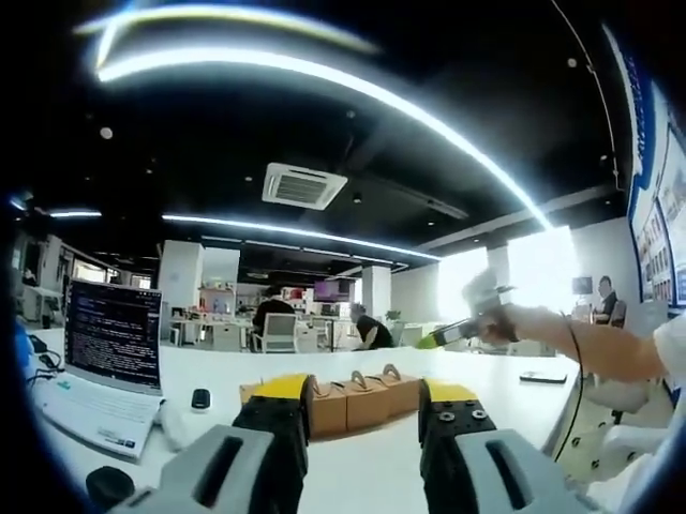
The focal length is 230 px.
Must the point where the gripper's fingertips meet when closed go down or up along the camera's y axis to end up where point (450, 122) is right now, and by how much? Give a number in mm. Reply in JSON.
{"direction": "up", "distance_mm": 1674}

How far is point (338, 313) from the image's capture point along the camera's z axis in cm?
382.8

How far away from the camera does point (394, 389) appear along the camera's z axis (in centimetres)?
44.5

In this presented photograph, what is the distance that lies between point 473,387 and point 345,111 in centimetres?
248.3

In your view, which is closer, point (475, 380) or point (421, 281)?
point (475, 380)

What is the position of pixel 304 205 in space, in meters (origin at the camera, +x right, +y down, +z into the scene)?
(-0.762, -0.969, 2.970)

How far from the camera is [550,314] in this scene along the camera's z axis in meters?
0.30

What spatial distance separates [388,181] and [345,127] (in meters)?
1.15

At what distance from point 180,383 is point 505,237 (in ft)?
18.39

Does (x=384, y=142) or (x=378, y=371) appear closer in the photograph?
(x=378, y=371)

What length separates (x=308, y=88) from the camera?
5.098 feet

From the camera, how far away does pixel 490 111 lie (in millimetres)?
1603

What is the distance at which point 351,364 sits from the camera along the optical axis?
3.259ft

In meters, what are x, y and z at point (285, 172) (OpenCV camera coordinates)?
(-0.822, -1.130, 2.227)

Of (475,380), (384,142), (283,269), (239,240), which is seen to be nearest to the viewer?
(475,380)

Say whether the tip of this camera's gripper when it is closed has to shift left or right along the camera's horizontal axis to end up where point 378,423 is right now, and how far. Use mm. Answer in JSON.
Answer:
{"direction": "right", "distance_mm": 43}

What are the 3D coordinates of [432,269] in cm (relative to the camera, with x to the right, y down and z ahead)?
(186.9, -14.1, 560.8)

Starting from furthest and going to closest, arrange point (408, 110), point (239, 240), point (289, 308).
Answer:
1. point (239, 240)
2. point (289, 308)
3. point (408, 110)

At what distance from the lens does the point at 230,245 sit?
190.75 inches

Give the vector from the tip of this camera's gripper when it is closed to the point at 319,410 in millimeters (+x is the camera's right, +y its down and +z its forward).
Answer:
(-69, 194, 225)

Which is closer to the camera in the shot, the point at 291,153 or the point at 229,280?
the point at 291,153

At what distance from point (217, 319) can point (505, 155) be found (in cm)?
479.5

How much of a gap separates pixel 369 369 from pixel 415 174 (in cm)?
283.3

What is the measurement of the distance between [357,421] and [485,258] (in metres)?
5.37

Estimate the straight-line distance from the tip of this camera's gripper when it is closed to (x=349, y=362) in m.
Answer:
0.98

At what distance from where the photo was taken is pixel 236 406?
15.98 inches

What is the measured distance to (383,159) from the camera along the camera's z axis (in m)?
2.64
